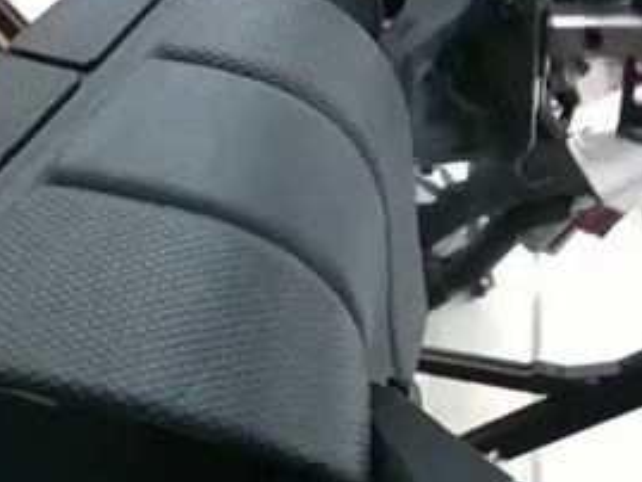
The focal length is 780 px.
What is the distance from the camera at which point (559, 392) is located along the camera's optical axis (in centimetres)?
73.7

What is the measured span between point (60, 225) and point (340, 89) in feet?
0.17

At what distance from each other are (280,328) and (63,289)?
0.080ft

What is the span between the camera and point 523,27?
205 millimetres

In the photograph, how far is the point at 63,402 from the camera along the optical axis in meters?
0.08

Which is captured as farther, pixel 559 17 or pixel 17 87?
pixel 559 17

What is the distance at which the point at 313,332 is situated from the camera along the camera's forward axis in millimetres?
91

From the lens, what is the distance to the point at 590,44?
0.25m

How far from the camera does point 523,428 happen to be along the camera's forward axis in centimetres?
76.7

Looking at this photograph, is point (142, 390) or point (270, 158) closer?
point (142, 390)

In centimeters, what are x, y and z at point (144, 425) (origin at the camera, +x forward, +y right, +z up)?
(8.0, -1.9, -2.0)

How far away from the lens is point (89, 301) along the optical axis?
0.271ft

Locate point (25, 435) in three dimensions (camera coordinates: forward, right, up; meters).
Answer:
(0.078, -0.031, -0.020)

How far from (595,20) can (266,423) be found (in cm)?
20.9

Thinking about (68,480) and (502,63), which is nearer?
(68,480)

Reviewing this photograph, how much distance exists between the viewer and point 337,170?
113 mm

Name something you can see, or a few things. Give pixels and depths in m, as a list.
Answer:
- strap (184, 211): 0.093 m

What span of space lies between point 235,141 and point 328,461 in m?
0.04
